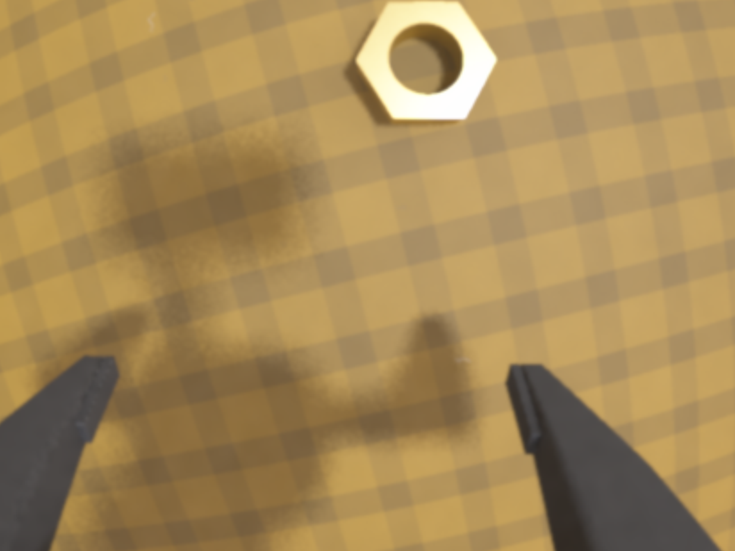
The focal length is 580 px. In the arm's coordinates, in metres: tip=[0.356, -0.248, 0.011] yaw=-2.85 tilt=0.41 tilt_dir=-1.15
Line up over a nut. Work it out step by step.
Nut: pixel (437, 29)
Where the gripper would land: (330, 309)
Offset right in the picture ≈ 0.029 m
Offset up in the picture ≈ 0.082 m
Picture right, in the arm's axes = (cos(yaw), sin(yaw)) = (cos(-2.85), sin(-2.85)) = (-0.958, -0.287)
Picture up, in the arm's axes = (-sin(yaw), cos(yaw)) = (0.287, -0.958)
Move = offset right · picture right + offset up · picture up = 0.029 · (-0.958, -0.287) + 0.082 · (0.287, -0.958) = (-0.004, -0.087) m
Goal = tip + move = (0.356, -0.248) + (-0.004, -0.087) = (0.352, -0.335) m
Length of the move = √((-0.004)² + (-0.087)²) = 0.087 m
Lined up before moving (within 0.02 m)? 0.087 ≥ 0.02, so no
